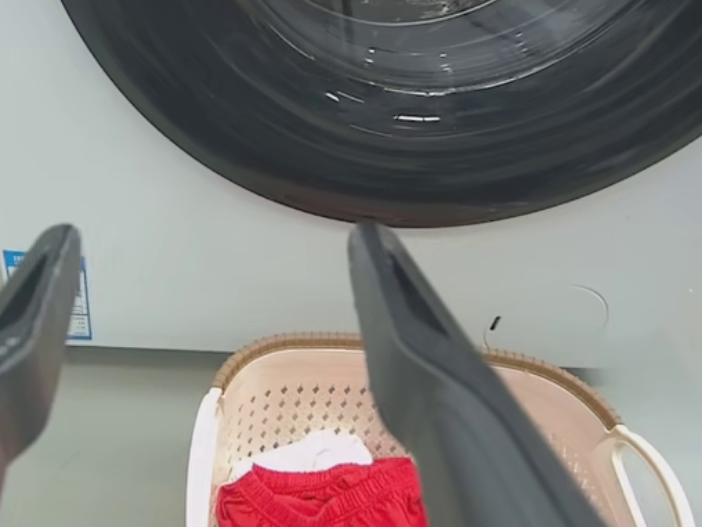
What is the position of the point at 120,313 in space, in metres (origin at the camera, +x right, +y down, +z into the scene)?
(-0.203, 0.046, 0.579)

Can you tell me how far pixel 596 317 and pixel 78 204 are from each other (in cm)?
47.2

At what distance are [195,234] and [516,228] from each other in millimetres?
257

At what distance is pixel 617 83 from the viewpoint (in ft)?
1.590

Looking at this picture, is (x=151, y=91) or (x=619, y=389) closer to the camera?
(x=151, y=91)

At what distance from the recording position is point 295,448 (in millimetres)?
556

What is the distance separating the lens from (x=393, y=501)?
51.7cm

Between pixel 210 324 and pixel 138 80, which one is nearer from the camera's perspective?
pixel 138 80

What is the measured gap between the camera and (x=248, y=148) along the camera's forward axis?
1.465 ft

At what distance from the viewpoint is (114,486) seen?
54.7cm

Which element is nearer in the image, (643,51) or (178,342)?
(643,51)

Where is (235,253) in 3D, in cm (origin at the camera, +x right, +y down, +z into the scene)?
(-9.4, -0.8, 54.9)

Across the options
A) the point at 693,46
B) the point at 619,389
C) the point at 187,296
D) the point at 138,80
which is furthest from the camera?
the point at 619,389

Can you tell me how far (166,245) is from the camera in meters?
0.533

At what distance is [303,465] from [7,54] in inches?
15.05

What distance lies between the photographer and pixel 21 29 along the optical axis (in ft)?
1.313

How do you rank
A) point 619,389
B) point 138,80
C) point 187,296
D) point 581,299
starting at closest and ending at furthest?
point 138,80, point 187,296, point 581,299, point 619,389

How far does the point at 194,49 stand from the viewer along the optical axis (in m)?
0.409

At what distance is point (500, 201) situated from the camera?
50.0 cm

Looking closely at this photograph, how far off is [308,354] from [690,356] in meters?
0.549

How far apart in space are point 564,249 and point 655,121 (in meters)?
0.142

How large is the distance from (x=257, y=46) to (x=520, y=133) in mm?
190

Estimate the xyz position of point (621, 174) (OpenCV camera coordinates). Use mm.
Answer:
(185, -62, 507)
